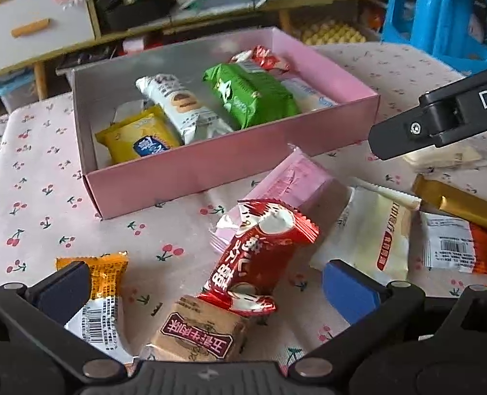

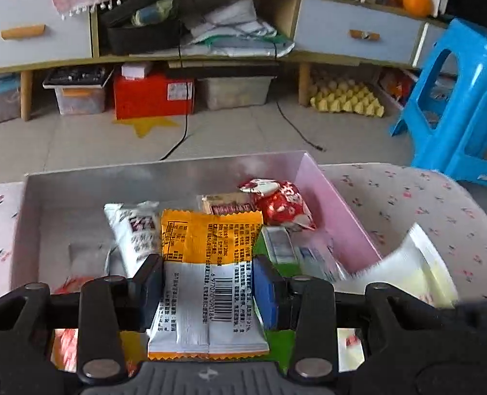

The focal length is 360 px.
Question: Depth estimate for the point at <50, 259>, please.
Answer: approximately 24.5 cm

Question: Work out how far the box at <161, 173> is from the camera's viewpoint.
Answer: approximately 29.5 cm

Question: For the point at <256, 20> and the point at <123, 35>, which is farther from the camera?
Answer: the point at <256, 20>

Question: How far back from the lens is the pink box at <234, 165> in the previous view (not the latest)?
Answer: approximately 27.1 cm

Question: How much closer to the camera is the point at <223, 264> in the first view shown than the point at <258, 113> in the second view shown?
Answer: 89.0 cm

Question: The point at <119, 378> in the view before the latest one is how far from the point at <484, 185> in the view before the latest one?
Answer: approximately 32.4 cm

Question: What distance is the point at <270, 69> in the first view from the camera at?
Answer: approximately 37.8 cm

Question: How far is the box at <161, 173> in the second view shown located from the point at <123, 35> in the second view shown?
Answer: approximately 67.1 cm

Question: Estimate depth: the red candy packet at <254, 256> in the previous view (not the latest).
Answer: approximately 18.6 cm

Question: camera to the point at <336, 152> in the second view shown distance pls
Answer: approximately 100.0 cm

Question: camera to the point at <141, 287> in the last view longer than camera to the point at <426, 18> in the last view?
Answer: no

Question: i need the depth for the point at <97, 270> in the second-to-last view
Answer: approximately 20.4 cm

